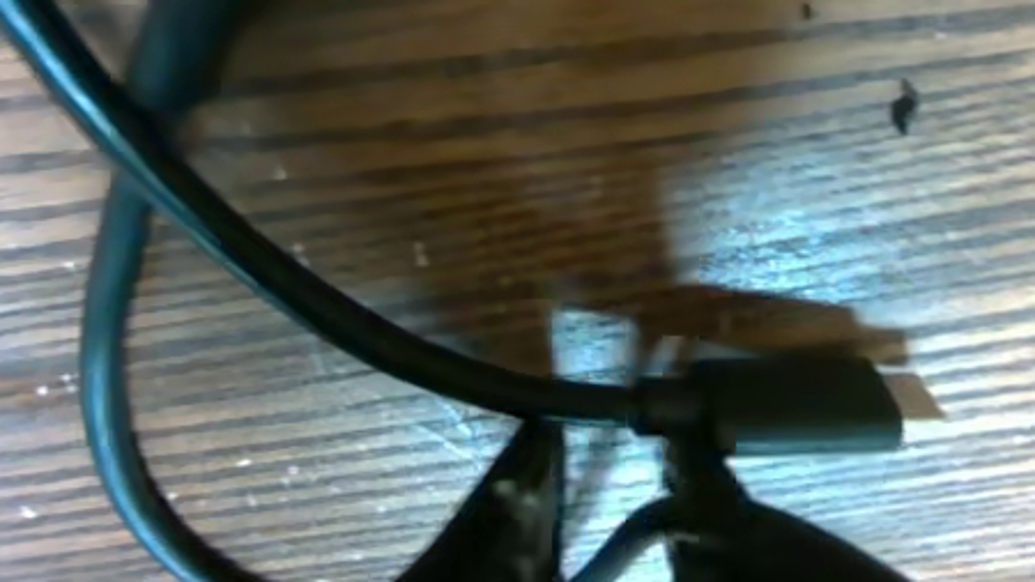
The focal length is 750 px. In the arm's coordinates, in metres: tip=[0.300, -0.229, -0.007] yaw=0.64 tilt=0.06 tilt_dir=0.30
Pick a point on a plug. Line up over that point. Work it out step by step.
Plug: pixel (796, 406)
Going straight down, the gripper lands at: (620, 452)
Offset right in the picture ≈ 0.020 m
Offset up in the picture ≈ 0.014 m
Picture right, in the arm's axes = (cos(yaw), sin(yaw)) = (cos(0.64), sin(0.64)) = (0.802, 0.597)
Picture up, in the arm's axes = (-sin(yaw), cos(yaw)) = (-0.597, 0.802)
Move = offset right × picture right + offset up × picture up = 0.020 × (0.802, 0.597) + 0.014 × (-0.597, 0.802) = (0.008, 0.023) m
Target = tip + move = (0.300, -0.229) + (0.008, 0.023) = (0.308, -0.206) m
Length of the move = √(0.008² + 0.023²) = 0.024 m
Lined up before the move (within 0.02 m)? 0.024 ≥ 0.02, so no
